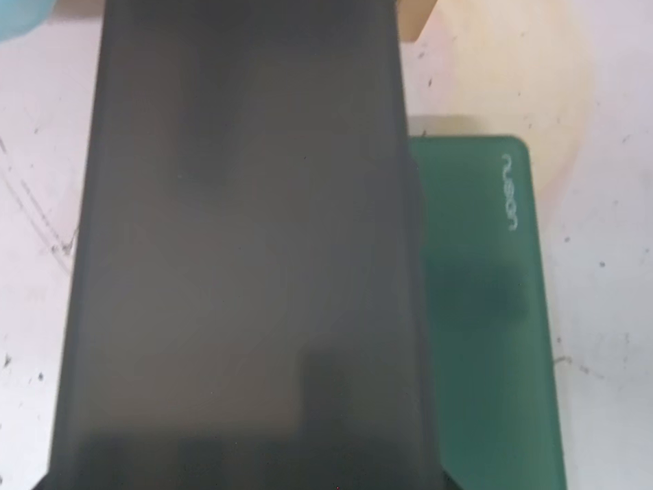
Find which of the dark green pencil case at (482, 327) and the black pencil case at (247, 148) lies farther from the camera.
The dark green pencil case
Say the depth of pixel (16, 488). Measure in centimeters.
17.1 centimeters
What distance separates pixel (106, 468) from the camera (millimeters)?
73 millimeters
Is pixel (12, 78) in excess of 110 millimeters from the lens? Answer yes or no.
Yes
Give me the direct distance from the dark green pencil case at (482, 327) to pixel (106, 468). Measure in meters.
0.140 meters
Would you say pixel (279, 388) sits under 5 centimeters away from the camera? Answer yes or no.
No
